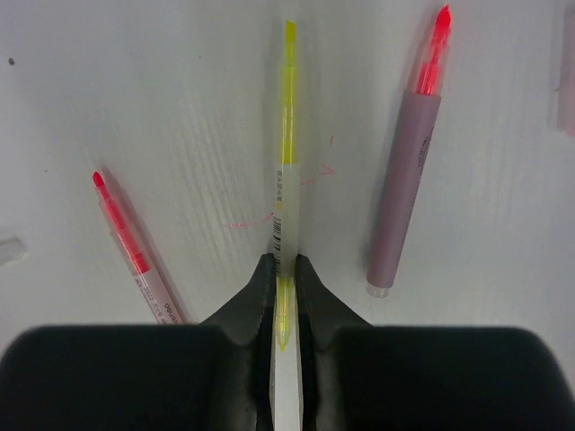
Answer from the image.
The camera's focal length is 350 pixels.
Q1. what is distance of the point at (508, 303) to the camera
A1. 15.5 centimetres, roughly.

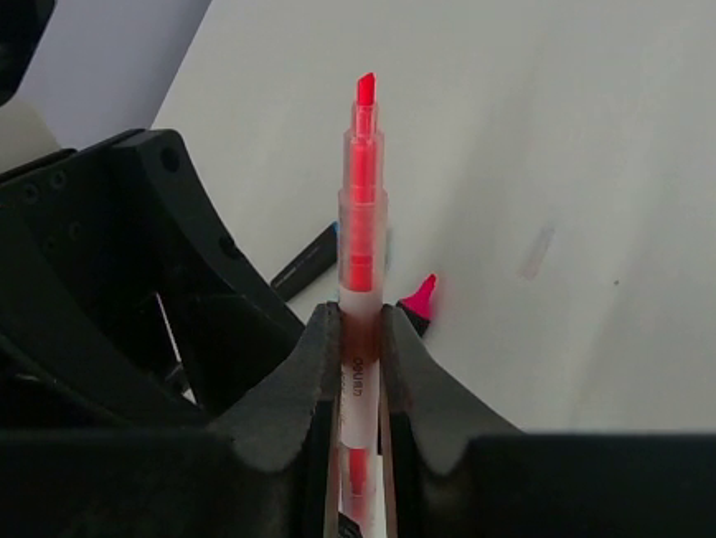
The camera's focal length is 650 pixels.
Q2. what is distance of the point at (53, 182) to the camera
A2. 16.9 centimetres, roughly.

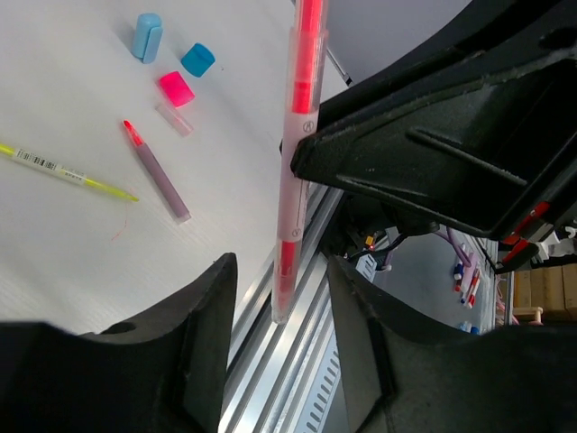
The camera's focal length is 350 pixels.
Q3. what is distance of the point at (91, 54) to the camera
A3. 31.4 centimetres, roughly.

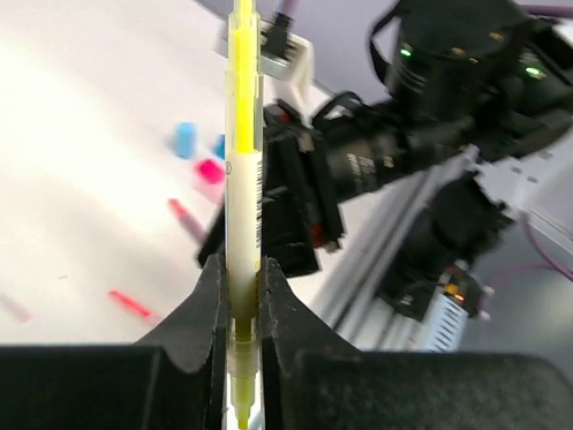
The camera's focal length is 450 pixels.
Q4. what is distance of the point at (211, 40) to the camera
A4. 76.4 centimetres, roughly.

